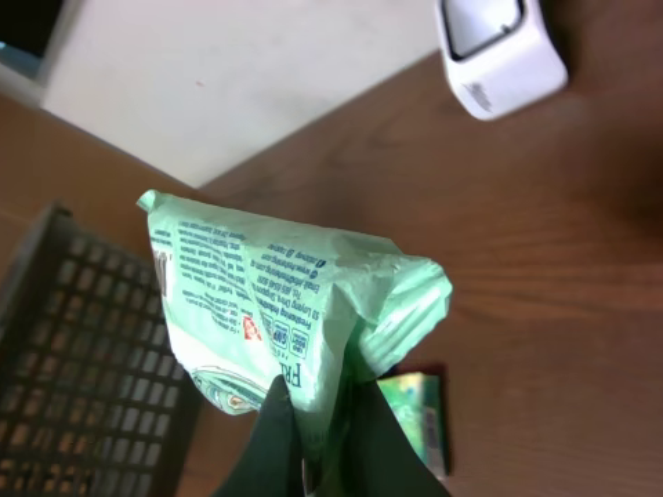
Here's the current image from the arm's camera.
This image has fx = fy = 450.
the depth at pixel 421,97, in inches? ~21.4 in
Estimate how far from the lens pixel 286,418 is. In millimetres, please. ~73 mm
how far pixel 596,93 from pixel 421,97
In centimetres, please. ~21.1 cm
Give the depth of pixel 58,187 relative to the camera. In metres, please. ~0.858 m
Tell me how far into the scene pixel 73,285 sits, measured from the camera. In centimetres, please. ~51.6 cm
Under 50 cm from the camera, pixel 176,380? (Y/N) N
